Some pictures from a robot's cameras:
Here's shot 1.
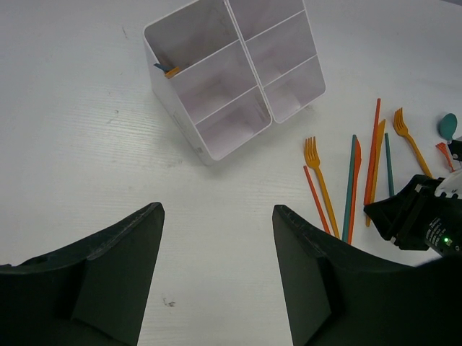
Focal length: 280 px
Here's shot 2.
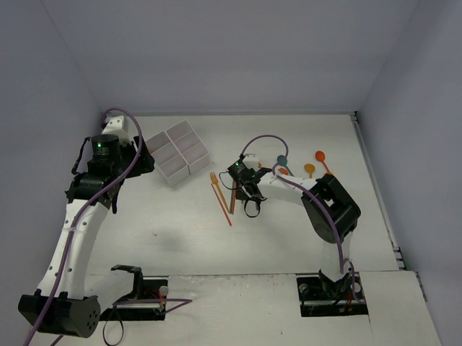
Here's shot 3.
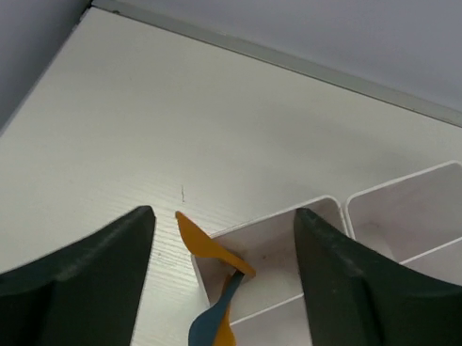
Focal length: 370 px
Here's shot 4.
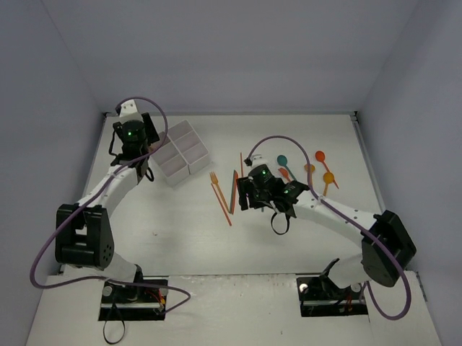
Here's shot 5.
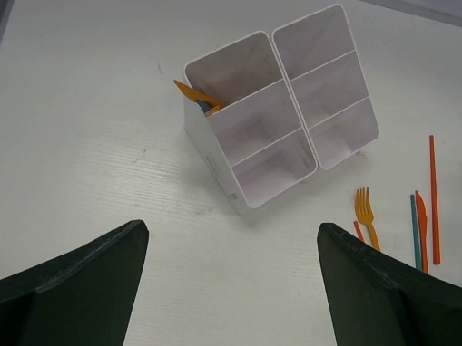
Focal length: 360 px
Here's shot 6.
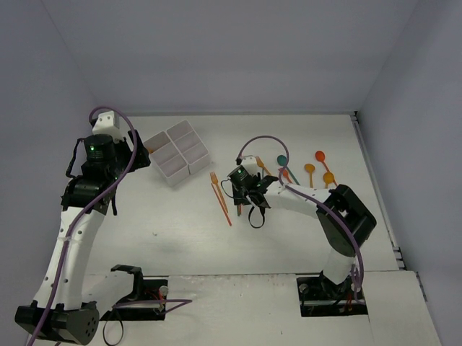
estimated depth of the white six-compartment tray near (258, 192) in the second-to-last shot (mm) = 444
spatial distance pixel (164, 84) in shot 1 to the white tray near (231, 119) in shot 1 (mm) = 125
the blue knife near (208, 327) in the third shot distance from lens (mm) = 184
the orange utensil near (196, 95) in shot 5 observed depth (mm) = 327
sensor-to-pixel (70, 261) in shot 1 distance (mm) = 74
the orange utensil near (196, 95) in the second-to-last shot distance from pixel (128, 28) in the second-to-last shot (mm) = 223
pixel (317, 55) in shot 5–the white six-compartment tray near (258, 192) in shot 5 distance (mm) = 186
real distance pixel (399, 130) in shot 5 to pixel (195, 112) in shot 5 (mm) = 313
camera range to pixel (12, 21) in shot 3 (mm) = 388
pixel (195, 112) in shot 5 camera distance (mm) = 362
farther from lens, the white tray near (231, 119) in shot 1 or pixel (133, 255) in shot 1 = white tray near (231, 119) in shot 1
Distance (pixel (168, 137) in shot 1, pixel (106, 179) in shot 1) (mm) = 100
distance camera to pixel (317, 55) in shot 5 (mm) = 445
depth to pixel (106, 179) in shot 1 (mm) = 370
